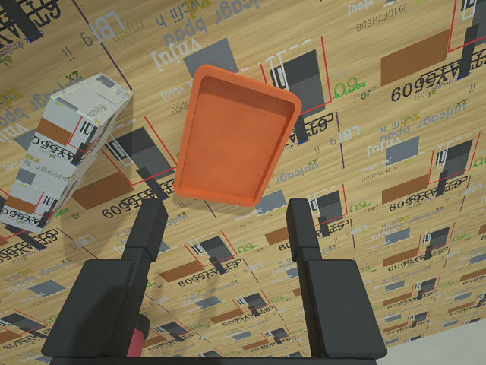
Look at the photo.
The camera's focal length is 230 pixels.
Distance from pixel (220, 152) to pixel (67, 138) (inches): 4.8 inches
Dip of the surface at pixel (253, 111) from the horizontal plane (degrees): 0 deg
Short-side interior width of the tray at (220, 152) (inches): 3.3 inches
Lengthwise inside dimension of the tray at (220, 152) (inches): 4.5 inches
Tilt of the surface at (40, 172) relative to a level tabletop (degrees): 0 deg
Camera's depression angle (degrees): 54 deg
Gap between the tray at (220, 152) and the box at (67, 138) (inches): 1.7 inches
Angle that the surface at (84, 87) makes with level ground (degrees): 90 deg
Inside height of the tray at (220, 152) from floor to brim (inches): 0.3 inches
